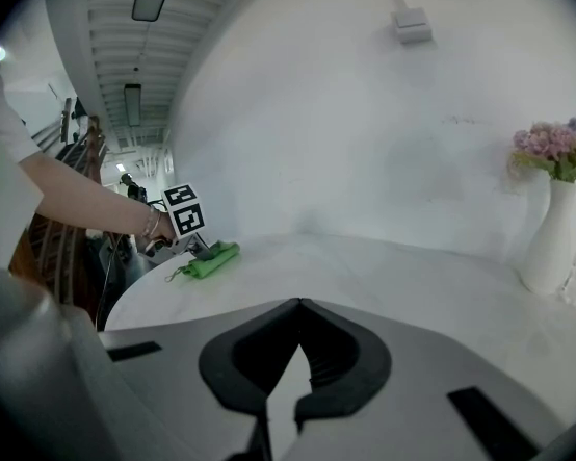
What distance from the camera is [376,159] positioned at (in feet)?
1.140

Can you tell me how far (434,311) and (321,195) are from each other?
42.5cm

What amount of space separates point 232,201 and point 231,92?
2.143 ft

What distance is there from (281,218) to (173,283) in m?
0.461

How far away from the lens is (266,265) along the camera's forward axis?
0.368 m

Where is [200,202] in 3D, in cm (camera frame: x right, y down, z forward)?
(-16.6, -5.2, 27.7)

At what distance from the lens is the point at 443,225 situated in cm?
27.5

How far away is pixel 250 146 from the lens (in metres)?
0.694

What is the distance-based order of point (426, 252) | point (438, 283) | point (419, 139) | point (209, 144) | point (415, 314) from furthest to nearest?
point (209, 144) → point (426, 252) → point (419, 139) → point (438, 283) → point (415, 314)

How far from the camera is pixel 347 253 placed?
0.369m

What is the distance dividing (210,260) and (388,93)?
61.5cm

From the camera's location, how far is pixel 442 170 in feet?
0.807

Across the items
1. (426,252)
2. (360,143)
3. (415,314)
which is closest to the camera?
(415,314)

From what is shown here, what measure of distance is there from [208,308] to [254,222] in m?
0.611

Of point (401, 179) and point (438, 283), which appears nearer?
point (438, 283)

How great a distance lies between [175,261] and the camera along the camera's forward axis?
431 millimetres

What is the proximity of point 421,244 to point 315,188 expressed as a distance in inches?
14.14

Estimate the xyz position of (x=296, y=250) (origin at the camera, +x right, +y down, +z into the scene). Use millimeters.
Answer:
(24, 54, 426)

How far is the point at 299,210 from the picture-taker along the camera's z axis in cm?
58.3

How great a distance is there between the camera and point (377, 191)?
371mm

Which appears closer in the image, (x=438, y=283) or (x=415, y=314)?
(x=415, y=314)

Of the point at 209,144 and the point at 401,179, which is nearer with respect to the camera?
the point at 401,179

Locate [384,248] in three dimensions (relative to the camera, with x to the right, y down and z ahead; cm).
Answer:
(24.5, 4.7, 35.8)
